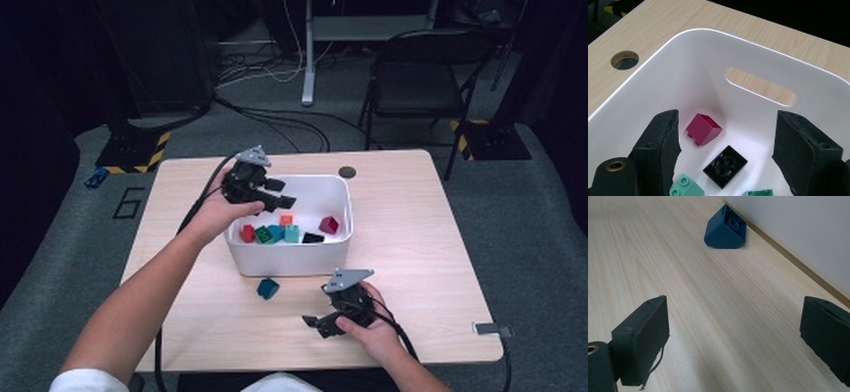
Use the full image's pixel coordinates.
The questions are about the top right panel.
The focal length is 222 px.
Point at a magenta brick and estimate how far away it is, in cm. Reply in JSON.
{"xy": [704, 129], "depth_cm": 29.1}
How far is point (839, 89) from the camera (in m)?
0.193
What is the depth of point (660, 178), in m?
0.077
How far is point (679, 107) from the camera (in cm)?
26.7
